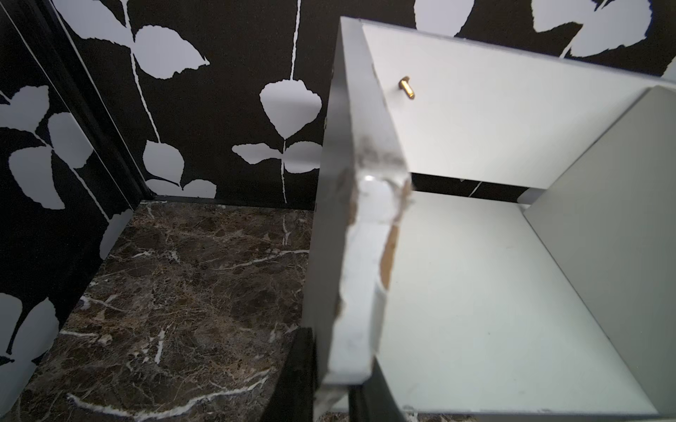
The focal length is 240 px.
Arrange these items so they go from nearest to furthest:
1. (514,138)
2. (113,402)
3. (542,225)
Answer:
(514,138)
(542,225)
(113,402)

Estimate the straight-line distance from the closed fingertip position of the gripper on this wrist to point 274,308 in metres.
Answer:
0.31

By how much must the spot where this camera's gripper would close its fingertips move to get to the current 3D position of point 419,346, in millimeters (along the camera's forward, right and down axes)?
(40, 50, 26)

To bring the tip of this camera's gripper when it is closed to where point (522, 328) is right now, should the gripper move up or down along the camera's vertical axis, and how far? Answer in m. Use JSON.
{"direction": "down", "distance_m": 0.024}

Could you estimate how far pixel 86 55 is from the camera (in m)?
0.33

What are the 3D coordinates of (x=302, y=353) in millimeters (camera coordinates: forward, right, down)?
(76, -9, 45)

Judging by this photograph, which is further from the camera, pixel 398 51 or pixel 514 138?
pixel 514 138

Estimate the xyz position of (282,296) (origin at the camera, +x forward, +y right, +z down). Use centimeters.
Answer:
(39.0, -8.1, 14.2)

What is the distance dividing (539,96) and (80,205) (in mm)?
581

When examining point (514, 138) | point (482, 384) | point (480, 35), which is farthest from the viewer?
point (480, 35)

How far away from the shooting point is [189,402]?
0.951 feet

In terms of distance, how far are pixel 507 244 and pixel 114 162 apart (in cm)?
58.4

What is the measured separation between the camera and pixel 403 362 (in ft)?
0.42

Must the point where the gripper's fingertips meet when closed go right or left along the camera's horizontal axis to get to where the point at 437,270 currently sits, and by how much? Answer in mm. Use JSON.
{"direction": "right", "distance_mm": 76}

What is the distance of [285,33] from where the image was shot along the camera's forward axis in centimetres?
32.0

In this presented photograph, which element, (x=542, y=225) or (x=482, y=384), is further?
(x=542, y=225)

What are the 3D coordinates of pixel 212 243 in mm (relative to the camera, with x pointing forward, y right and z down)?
(434, -219, 66)

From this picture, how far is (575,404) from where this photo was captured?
0.13 metres

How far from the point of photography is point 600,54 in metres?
0.36

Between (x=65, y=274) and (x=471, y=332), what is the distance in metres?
0.54

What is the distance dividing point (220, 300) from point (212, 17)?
0.37m

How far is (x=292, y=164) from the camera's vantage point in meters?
0.47

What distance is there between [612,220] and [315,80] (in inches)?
13.78

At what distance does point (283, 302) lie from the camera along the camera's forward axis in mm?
385

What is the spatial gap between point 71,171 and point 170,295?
23.1cm

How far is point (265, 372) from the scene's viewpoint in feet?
1.05

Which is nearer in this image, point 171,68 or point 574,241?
point 574,241
